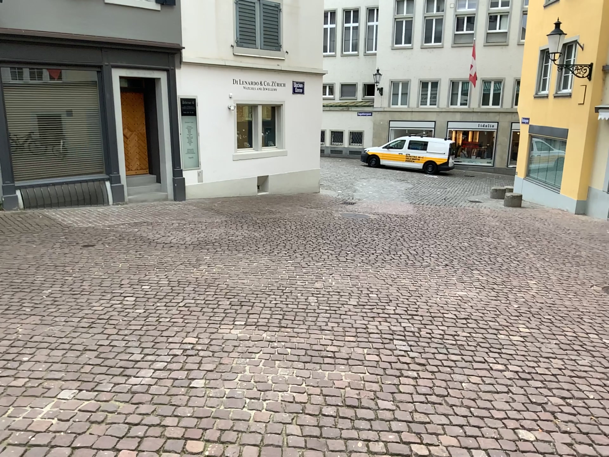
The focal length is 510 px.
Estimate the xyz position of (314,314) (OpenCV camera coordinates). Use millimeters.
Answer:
(139, 812, 4820)

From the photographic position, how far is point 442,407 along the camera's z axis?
10.2 feet

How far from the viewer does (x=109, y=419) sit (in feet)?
8.96

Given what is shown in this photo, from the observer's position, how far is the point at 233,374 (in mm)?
3348

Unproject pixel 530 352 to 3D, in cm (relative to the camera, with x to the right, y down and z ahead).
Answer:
(187, 100, 411)

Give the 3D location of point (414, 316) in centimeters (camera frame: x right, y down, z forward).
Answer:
(110, 84, 487)

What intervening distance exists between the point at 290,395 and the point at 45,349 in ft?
6.06

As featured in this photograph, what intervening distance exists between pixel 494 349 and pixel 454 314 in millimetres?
903

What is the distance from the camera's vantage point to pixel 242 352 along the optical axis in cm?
371

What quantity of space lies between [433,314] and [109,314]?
120 inches

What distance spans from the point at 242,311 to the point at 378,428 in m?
2.24

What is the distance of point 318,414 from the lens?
9.52ft

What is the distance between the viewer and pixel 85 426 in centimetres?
265

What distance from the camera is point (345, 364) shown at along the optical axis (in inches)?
142

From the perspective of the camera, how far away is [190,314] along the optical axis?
15.2 ft

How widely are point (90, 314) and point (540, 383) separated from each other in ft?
12.2

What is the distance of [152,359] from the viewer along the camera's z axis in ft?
11.6
